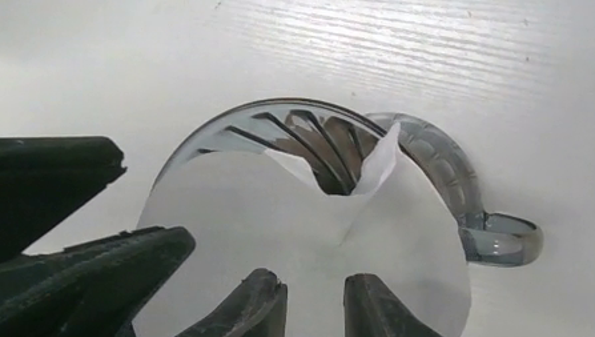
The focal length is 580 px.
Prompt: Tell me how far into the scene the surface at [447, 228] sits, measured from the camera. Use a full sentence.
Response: The camera is separated from the surface at [447, 228] by 0.156 metres.

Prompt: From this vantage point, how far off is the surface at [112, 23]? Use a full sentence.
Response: Relative to the camera, the surface at [112, 23] sits at a depth of 0.395 metres.

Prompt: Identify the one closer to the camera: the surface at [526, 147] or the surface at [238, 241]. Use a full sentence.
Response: For the surface at [526, 147] versus the surface at [238, 241], closer to the camera is the surface at [238, 241].

